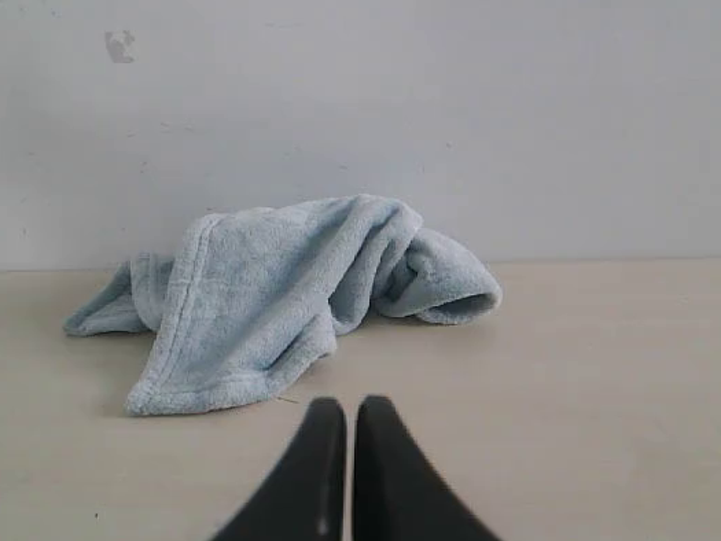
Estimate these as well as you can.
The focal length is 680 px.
Prompt: Is the spot at pixel x=214, y=224 farther from the camera than the spot at pixel x=504, y=239?
Response: No

Prompt: what's the real distance the spot at pixel x=214, y=224 to the spot at pixel x=452, y=311
In inches, please.
Response: About 8.3 inches, straight-line.

Prompt: How far off is the spot at pixel x=610, y=499 from whoever took this picture, in inches?
Response: Depth: 15.2 inches.

Prompt: Estimate, in the real 3D scene, the distance from the spot at pixel x=610, y=499 to the spot at pixel x=91, y=404. In inches, please.
Response: It comes to 14.2 inches.

Prompt: I'm wondering how far the spot at pixel x=504, y=239 is from the spot at pixel x=36, y=423. In inches, please.
Response: Around 17.5 inches.

Prompt: Tell me the distance from the viewpoint to the spot at pixel x=91, y=404. In inches, please.
Response: 19.9 inches or so.

Prompt: Quick one: depth of the spot at pixel x=43, y=397, in inches?
Response: 20.4 inches.

Prompt: Give the depth of the spot at pixel x=36, y=423 relative to the camera. In inches, please.
Response: Depth: 19.2 inches.

